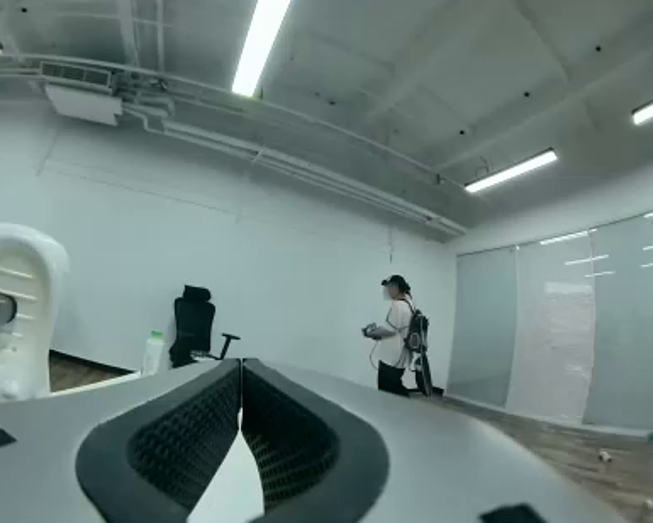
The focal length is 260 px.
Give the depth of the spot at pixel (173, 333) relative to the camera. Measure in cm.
I'd estimate 241.1 cm.
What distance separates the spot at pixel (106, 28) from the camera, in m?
Maybe 1.286 m.
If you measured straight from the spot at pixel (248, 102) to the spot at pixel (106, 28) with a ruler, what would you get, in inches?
I'd say 72.0 in.
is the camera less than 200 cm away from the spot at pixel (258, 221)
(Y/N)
N
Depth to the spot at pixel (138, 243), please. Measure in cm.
It's 225.2 cm away.
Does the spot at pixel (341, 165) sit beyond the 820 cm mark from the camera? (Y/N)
N
